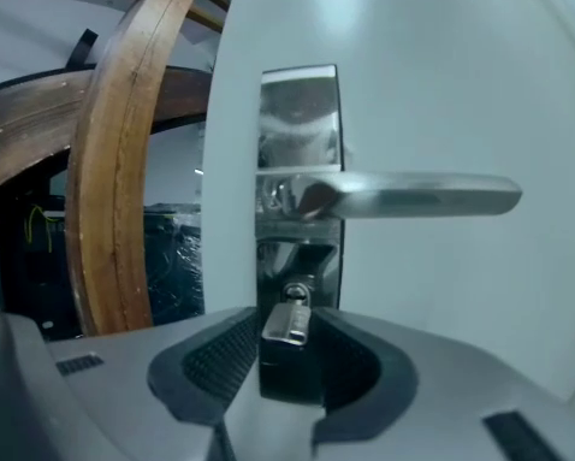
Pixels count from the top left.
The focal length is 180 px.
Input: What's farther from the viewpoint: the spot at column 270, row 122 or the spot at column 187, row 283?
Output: the spot at column 187, row 283
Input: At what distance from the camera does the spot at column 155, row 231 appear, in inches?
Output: approx. 27.0 in
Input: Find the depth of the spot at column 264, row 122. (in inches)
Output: approx. 4.9 in
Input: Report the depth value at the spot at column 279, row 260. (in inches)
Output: approx. 5.2 in
